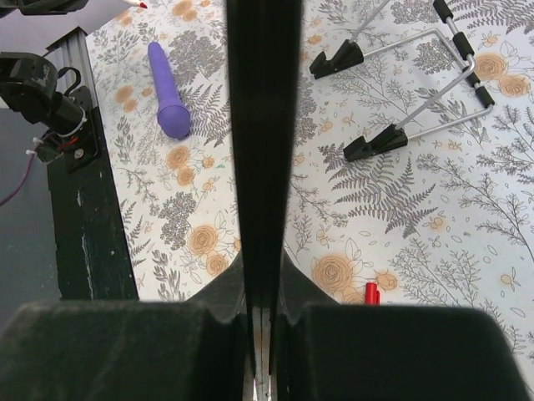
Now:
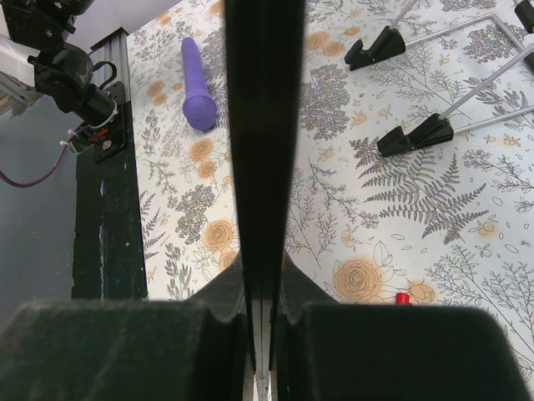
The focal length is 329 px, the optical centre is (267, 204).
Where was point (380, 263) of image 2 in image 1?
[350, 257]
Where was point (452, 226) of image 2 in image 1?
[409, 222]
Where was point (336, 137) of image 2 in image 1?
[306, 143]
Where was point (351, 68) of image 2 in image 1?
[316, 77]
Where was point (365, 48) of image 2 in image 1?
[327, 58]
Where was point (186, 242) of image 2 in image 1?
[172, 248]
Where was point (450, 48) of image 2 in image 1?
[402, 59]
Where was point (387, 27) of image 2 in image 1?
[347, 41]
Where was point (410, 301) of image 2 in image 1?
[378, 289]
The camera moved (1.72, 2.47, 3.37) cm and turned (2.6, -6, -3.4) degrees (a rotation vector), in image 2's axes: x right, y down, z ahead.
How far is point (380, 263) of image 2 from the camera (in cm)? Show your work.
In image 1: (350, 257)
Lens distortion: small
With the camera's turn undone = (350, 257) rotated by (-2.6, 6, 3.4) degrees = (385, 281)
Parallax in y = 281 - 263 = 18 px
Pixels from centre = 281 - 204 = 77 px
Depth = (focal length * move down - pixels from centre * move ahead) / parallax = (329 * 2.47 - 77 * 3.37) / 18 = (812.63 - 259.49) / 18 = 553.14 / 18 = 30.7 cm
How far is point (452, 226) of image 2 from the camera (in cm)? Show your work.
In image 1: (409, 222)
Lens distortion: small
With the camera's turn undone = (409, 222) rotated by (-2.6, 6, 3.4) degrees = (451, 248)
Parallax in y = 248 - 226 = 22 px
Pixels from centre = 248 - 204 = 44 px
Depth = (focal length * move down - pixels from centre * move ahead) / parallax = (329 * 2.47 - 44 * 3.37) / 22 = (812.63 - 148.28) / 22 = 664.35 / 22 = 30.2 cm
